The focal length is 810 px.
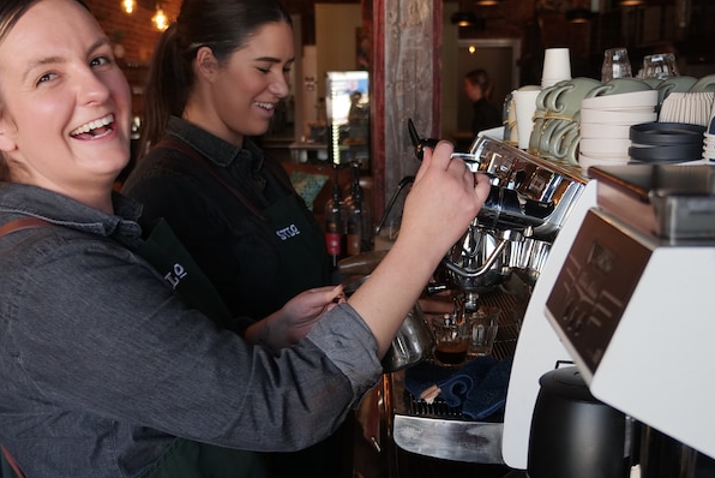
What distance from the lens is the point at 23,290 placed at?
87 centimetres

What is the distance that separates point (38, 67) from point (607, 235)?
0.71 metres

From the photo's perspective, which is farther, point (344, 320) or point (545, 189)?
point (545, 189)

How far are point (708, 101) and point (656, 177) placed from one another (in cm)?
61

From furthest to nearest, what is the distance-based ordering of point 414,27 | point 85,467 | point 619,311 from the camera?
point 414,27, point 85,467, point 619,311

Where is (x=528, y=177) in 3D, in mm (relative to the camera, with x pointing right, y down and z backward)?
(284, -102, -1348)

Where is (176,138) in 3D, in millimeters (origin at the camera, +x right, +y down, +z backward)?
(-379, -210, -1710)

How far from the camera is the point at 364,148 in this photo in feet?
18.8

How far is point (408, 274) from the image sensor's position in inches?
36.4

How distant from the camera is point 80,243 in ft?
2.93

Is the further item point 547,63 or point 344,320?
point 547,63

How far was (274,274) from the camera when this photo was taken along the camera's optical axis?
1705 mm

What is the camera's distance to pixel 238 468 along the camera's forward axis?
3.57 ft

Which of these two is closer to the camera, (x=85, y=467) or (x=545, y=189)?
(x=85, y=467)

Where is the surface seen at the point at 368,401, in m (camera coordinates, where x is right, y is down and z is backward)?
(0.02, 0.35, -1.73)

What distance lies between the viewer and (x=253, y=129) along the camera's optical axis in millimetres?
1808

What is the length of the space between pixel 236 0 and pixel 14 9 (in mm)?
793

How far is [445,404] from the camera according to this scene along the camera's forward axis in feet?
4.13

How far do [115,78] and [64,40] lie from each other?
0.11m

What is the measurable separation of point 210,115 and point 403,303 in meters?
0.99

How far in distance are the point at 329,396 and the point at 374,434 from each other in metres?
0.67

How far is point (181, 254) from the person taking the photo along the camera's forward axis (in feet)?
4.01

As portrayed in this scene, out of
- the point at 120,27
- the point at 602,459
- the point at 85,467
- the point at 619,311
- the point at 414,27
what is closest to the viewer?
the point at 619,311
